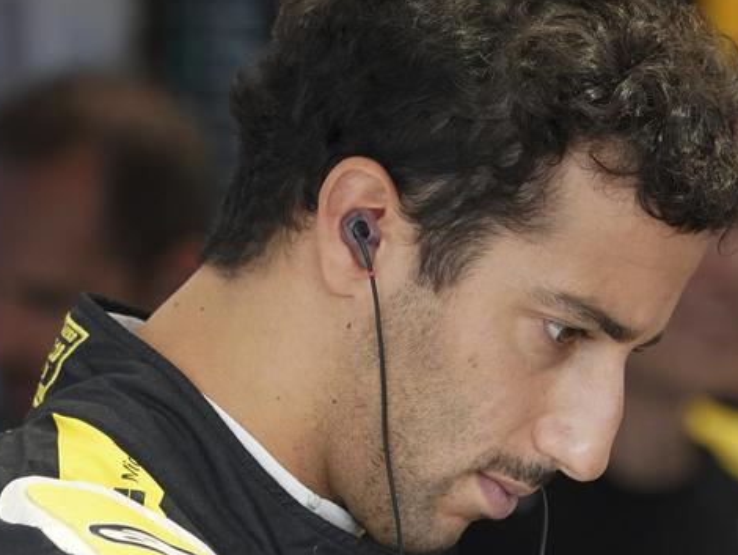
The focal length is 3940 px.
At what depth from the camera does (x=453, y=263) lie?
13.4 ft

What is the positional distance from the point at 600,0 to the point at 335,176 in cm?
37

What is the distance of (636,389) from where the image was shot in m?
8.48

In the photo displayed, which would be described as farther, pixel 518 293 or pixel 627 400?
pixel 627 400

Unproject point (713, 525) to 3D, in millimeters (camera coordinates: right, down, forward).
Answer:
(739, 532, 8427)

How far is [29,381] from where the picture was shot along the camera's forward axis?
305 inches

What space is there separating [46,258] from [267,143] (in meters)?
3.36

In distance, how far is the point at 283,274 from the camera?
4204 millimetres

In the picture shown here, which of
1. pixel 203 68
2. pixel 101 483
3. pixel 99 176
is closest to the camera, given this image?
pixel 101 483

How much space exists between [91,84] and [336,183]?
4204 mm

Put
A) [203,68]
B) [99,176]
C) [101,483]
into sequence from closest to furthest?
[101,483] < [99,176] < [203,68]

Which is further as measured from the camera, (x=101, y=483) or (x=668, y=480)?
(x=668, y=480)

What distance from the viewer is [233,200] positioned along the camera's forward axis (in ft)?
14.7

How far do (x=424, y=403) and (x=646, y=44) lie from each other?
455 millimetres

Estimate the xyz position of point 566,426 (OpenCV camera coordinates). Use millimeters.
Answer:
(210, 159, 4192)

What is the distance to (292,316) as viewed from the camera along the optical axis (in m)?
4.15

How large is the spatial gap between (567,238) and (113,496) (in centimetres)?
67

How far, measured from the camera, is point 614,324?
165 inches

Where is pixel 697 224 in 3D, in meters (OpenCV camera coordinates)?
(0.35, -0.06, 4.24)

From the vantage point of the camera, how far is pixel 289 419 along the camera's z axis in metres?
4.09

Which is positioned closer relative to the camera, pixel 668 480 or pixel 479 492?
pixel 479 492

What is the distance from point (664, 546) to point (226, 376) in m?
4.10

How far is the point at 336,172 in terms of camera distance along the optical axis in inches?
162
